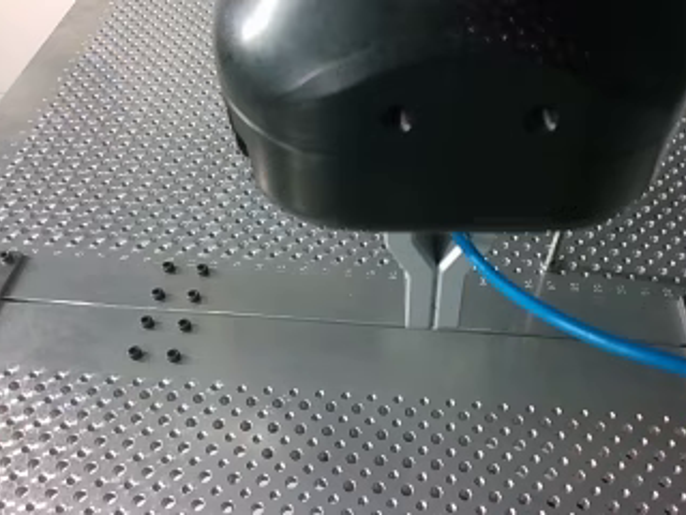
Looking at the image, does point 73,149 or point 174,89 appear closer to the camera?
point 73,149

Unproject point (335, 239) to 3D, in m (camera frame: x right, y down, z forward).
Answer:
(-0.007, -0.017, 0.607)

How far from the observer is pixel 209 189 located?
25.82 inches

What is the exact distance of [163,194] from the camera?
0.652 m

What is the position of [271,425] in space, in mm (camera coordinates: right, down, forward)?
(-53, 124, 481)

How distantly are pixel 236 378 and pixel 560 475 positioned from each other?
0.818 feet

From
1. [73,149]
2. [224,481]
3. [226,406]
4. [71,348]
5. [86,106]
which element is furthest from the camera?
[86,106]

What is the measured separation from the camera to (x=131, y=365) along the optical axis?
20.42 inches

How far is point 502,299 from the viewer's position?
0.552 metres

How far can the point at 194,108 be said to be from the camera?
746 mm

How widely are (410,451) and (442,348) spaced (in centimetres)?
9.4

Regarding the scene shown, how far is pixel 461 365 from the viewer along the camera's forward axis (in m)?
0.509

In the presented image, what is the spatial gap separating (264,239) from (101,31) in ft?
1.423

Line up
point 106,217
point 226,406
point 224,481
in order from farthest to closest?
1. point 106,217
2. point 226,406
3. point 224,481

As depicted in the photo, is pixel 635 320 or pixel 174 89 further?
pixel 174 89

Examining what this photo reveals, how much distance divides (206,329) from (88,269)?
0.426ft

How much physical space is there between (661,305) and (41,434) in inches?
19.70

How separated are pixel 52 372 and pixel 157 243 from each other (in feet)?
0.479

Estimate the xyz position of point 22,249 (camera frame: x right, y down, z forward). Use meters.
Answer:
(-0.285, -0.006, 0.605)

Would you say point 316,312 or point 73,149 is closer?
point 316,312

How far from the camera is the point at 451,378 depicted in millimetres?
501

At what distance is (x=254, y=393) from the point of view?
0.498 metres

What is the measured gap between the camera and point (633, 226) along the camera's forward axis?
607 millimetres
